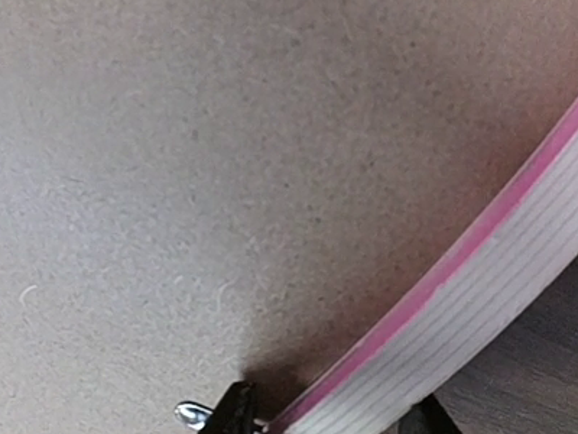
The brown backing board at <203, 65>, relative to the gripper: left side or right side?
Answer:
Going by the photo, left.
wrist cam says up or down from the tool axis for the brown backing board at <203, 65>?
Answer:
It has to go up to point at the brown backing board at <203, 65>.
